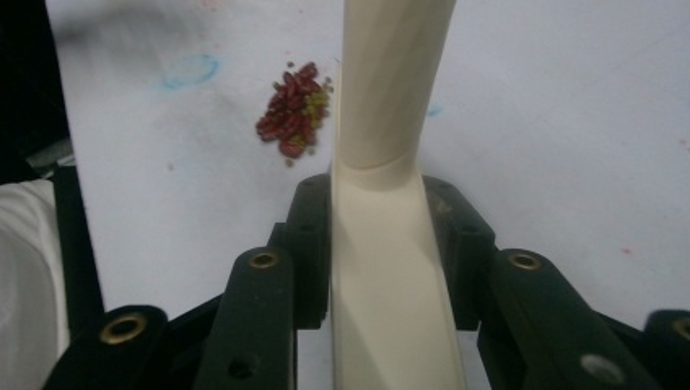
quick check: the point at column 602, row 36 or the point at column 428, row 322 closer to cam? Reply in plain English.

The point at column 428, row 322.

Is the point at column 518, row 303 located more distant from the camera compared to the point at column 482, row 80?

no

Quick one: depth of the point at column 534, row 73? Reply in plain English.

I'd estimate 24.1 cm.

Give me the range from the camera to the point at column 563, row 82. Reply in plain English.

Estimated at 23.3 cm.

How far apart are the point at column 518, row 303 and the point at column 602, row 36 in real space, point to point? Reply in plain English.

Approximately 28.1 cm.

